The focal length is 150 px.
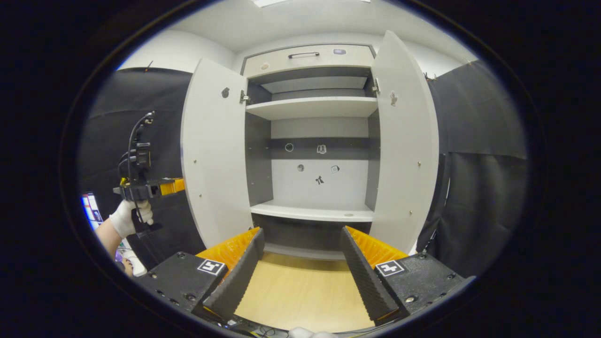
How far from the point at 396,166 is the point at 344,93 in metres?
0.553

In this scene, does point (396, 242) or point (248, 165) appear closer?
point (396, 242)

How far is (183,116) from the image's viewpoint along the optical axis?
0.786ft

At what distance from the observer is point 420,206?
19.0 cm

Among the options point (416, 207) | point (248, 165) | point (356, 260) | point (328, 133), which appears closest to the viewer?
point (356, 260)

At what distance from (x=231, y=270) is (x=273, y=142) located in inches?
31.28

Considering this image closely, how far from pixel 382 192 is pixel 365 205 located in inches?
13.32

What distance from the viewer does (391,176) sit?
0.347 metres

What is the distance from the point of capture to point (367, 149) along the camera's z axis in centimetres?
71.1

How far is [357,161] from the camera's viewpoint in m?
0.742

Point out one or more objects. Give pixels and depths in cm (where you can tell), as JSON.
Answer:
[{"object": "pale shoe cabinet", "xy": [319, 188], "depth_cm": 82.4}, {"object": "wood-toned floor", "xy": [301, 290]}]

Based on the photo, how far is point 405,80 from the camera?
0.607ft

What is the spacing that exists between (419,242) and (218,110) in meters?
1.684

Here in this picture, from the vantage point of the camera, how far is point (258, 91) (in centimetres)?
56.8

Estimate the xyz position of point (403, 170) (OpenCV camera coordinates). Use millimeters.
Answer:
(219, -5, 274)

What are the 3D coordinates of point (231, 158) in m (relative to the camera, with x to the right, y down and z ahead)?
(-0.227, -0.052, 0.450)

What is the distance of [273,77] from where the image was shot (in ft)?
1.589

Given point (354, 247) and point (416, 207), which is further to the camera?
point (416, 207)
